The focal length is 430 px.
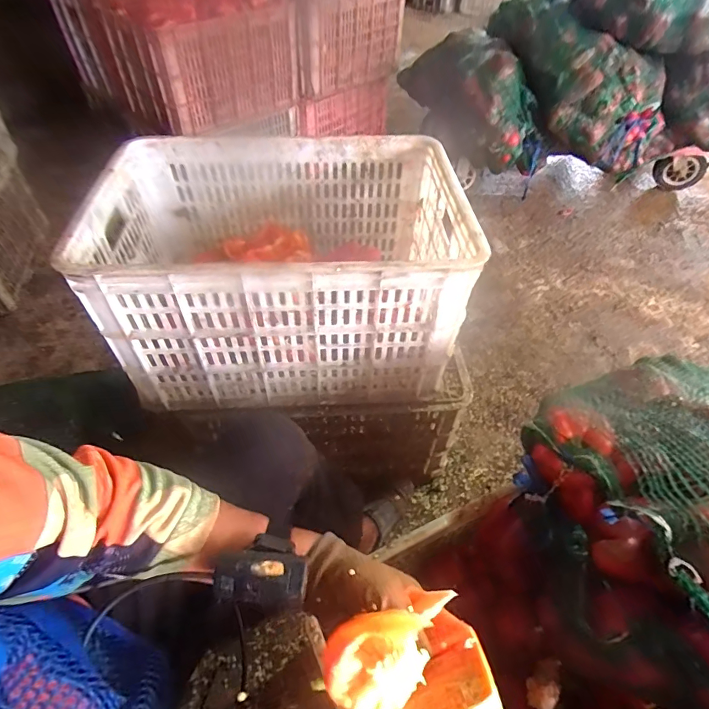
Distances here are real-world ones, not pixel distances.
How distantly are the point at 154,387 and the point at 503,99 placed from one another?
136.7 centimetres

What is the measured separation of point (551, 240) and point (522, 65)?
24.02 inches

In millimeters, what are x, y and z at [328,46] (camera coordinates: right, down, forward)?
(-104, -1224, 1705)

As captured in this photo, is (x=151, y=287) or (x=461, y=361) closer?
(x=151, y=287)

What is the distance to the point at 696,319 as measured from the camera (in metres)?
1.273

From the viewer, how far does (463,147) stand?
147.2 centimetres

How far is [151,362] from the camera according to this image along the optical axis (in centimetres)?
61.0

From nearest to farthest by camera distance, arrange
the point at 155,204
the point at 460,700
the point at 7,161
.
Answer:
the point at 460,700 < the point at 155,204 < the point at 7,161

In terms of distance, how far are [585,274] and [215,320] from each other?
128.1 centimetres

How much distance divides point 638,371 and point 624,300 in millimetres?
913

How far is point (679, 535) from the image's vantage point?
38.1 centimetres

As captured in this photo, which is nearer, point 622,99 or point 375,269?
point 375,269

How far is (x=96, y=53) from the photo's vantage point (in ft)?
3.798

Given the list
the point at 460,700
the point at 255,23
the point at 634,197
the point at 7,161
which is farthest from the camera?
the point at 634,197

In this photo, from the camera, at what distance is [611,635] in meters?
0.423

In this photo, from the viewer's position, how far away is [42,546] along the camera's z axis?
27.4 centimetres

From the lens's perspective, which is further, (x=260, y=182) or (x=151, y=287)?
(x=260, y=182)

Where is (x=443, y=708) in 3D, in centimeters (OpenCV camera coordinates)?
(6.4, 25.7, 31.0)

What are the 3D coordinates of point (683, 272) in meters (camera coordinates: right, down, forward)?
(1.087, -0.271, 1.414)

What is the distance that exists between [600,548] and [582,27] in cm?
158.2

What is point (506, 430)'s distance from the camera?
1.011 meters

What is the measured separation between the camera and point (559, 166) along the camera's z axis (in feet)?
6.305

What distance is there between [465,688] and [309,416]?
1.457 ft
